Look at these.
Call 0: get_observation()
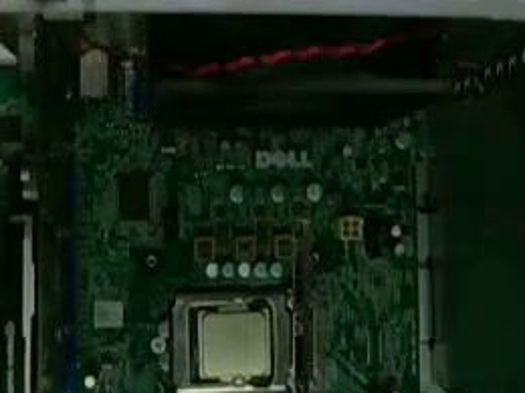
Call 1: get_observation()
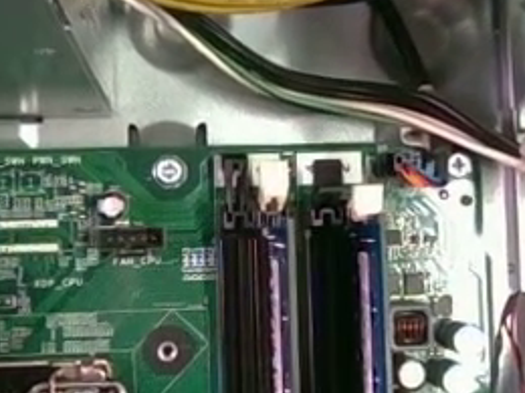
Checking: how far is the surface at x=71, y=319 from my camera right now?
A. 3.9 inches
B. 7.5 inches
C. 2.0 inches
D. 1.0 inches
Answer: B
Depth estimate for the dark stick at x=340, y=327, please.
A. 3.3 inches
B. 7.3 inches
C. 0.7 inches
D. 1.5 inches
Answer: B
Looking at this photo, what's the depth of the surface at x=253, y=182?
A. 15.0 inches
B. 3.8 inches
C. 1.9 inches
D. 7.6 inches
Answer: D
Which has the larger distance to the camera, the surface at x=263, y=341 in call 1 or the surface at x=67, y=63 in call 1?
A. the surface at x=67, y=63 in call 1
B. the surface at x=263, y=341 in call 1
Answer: B
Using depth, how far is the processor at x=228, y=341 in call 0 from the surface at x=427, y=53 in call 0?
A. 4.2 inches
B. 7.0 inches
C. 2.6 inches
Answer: B
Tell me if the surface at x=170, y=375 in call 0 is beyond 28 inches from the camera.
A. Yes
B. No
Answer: B
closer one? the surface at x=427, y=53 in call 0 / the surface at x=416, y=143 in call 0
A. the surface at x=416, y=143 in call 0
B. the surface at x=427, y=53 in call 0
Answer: B
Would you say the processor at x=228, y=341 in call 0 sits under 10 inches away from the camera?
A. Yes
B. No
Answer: B
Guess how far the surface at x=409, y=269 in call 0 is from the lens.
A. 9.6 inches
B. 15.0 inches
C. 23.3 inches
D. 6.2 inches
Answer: B
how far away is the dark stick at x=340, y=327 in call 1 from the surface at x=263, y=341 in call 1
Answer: 0.7 inches
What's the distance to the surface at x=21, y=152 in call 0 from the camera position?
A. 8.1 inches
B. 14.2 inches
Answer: B
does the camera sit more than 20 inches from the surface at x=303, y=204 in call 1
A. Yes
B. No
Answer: B
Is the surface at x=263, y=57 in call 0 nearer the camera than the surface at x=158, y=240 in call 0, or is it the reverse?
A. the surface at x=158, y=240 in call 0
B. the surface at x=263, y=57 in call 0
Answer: B
